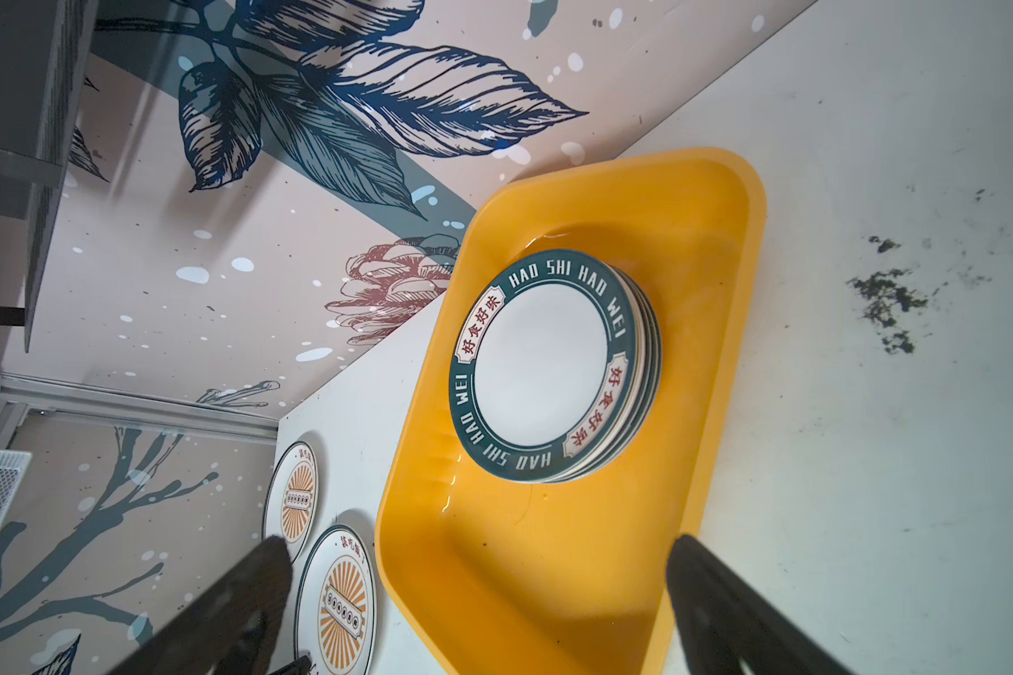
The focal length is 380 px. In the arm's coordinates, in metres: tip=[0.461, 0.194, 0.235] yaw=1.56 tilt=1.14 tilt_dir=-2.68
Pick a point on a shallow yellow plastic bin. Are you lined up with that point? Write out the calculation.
Shallow yellow plastic bin: pixel (521, 572)
Where the gripper would land if lowered straight down: (724, 546)
Error right in the picture ≈ -0.154 m
Error up in the picture ≈ -0.018 m
Picture right, in the arm's axes = (cos(yaw), sin(yaw)) = (cos(1.56), sin(1.56)) = (0.011, 1.000)
Picture up, in the arm's axes = (-sin(yaw), cos(yaw)) = (-1.000, 0.011)
Move = error right × picture right + error up × picture up = -0.154 × (0.011, 1.000) + (-0.018) × (-1.000, 0.011) = (0.016, -0.154) m
Target = tip + move = (0.461, 0.194) + (0.016, -0.154) = (0.477, 0.040) m
Length of the move = √(0.016² + (-0.154)²) = 0.155 m
Lined up (within 0.02 m)? 0.155 ≥ 0.02, so no
